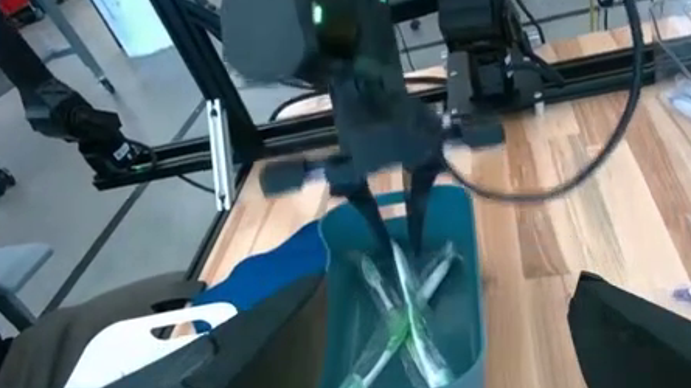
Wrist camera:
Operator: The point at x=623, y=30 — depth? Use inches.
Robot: Roughly 27.7 inches from the viewpoint.
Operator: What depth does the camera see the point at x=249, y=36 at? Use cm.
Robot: Around 29.3 centimeters.
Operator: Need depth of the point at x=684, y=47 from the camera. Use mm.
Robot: Around 597 millimeters.
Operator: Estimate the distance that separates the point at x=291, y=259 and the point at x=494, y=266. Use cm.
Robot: About 21.9 centimeters apart.
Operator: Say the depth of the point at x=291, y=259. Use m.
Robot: 0.556 meters.
